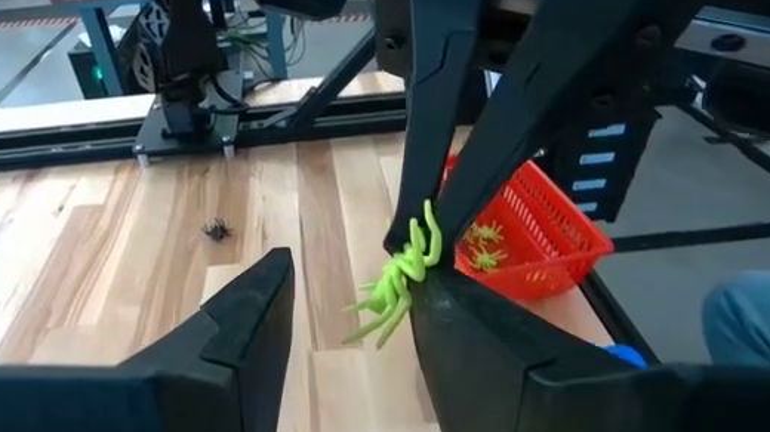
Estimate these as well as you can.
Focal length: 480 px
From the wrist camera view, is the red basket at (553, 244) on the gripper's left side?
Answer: No.
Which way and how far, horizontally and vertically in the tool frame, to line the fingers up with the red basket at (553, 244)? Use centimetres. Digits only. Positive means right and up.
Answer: [19.6, -13.0]
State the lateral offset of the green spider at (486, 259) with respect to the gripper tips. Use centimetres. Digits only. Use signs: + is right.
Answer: 14.0
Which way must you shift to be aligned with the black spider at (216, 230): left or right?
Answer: left
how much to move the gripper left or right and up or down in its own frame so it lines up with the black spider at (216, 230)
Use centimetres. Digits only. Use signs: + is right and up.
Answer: [-11.0, -14.8]
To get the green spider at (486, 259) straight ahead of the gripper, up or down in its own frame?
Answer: down
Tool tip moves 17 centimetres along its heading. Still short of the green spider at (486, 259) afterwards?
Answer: Yes.
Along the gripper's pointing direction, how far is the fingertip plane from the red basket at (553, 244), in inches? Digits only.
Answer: 11.0
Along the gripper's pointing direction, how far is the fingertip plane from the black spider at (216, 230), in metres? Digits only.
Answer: 0.347
